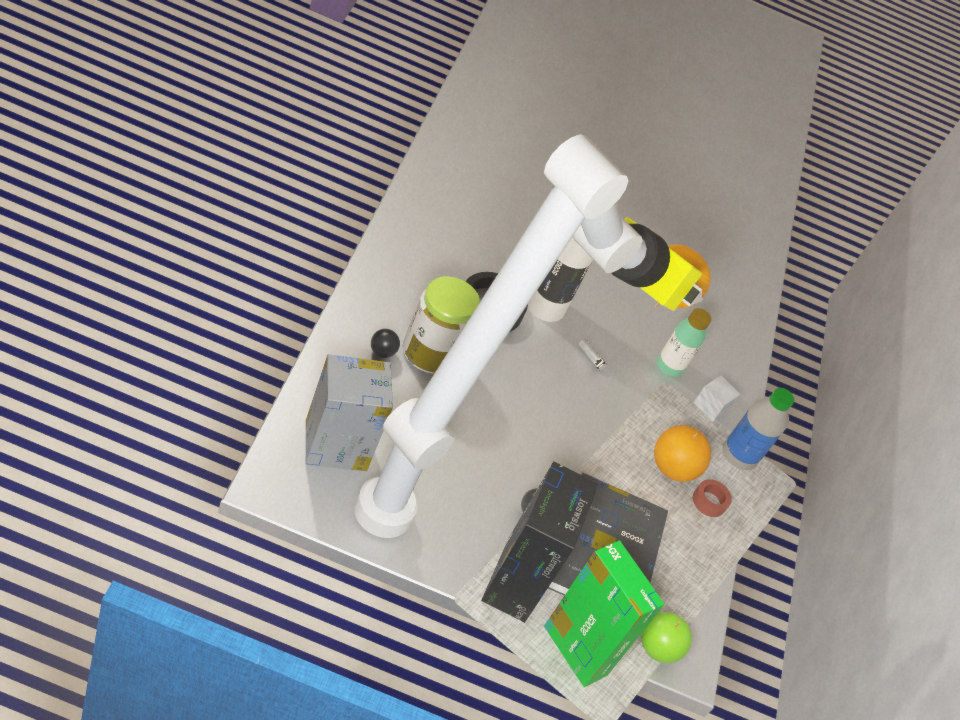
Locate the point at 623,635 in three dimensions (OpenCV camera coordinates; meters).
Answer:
(0.159, 0.305, 1.461)

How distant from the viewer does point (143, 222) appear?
8.737ft

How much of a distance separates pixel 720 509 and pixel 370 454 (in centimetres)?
48.4

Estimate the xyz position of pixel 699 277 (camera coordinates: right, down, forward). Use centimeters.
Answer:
(26.4, -9.9, 159.2)

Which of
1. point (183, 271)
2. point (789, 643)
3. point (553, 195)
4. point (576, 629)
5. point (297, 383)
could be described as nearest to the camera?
point (553, 195)

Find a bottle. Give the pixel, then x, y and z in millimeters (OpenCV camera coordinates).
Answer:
(684,343), at (291, -23, 1881)

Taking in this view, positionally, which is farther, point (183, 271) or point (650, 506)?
point (183, 271)

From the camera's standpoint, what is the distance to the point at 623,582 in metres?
1.448

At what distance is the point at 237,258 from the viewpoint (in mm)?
2677

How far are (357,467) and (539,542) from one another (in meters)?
0.289

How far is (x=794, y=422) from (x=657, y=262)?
4.660ft

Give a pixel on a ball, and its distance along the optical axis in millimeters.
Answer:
(385, 343), 1758 millimeters

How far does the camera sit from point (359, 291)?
1.853m

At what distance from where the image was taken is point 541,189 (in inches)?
83.21

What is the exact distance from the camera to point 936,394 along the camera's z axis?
225.8cm

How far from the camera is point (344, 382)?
156.4 cm

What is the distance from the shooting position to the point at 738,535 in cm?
177.4

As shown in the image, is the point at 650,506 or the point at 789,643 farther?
the point at 789,643

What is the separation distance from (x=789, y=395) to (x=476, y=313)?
1.907 feet
